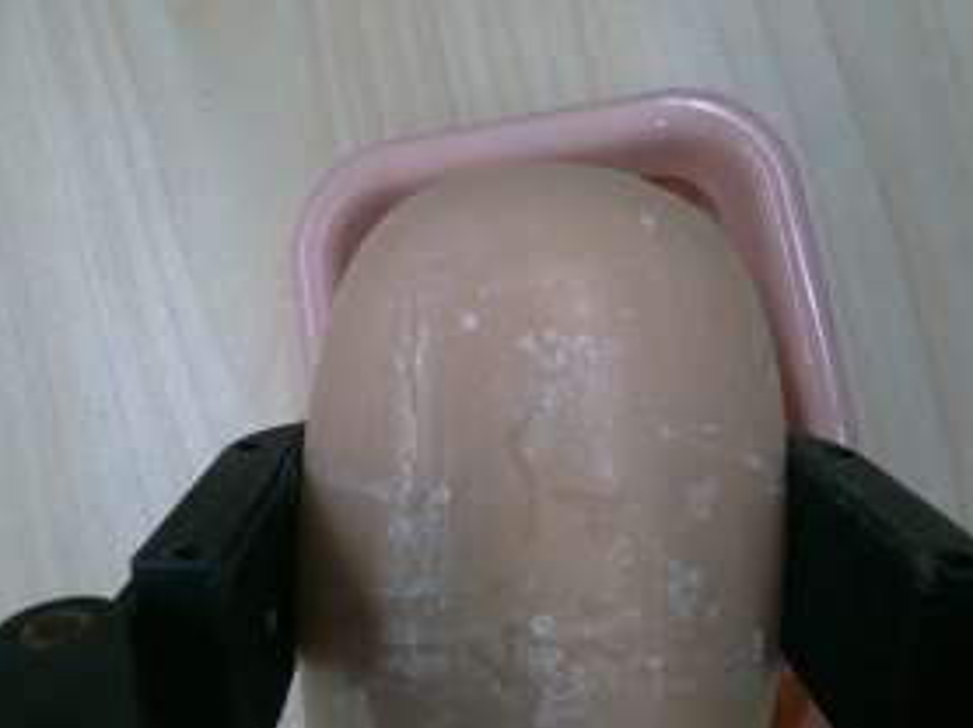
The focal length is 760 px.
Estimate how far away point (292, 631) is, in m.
0.082
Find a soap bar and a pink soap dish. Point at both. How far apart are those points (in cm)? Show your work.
Soap bar: pixel (544, 498), depth: about 6.9 cm
Pink soap dish: pixel (684, 138), depth: about 12.5 cm
Offset in the image plane: about 6.1 cm
Depth offset = 12.5 - 6.9 = 5.6 cm
Straight-line distance = sqrt(offset in the image plane^2 + depth offset^2) = sqrt(6.1^2 + 5.6^2) = 8.3 cm
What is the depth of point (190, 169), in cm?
16.2
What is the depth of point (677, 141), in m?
0.125
